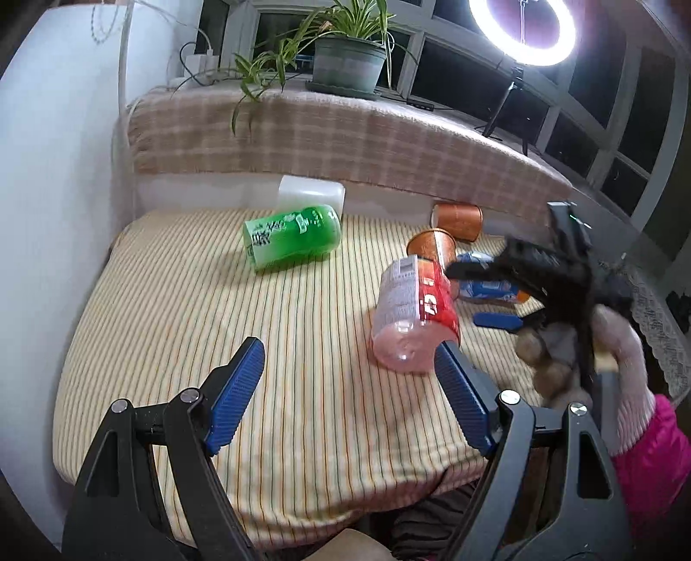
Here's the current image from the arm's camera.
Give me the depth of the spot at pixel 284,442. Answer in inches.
Looks like 7.2 inches.
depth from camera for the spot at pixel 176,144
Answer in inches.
Its depth is about 12.7 inches.
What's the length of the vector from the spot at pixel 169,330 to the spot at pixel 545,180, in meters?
Estimated: 0.707 meters.
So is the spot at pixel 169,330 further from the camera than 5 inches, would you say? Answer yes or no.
Yes
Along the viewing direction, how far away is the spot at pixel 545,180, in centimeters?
Somewhere near 43.5 centimeters.
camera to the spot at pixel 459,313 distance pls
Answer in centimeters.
33.1 centimeters.
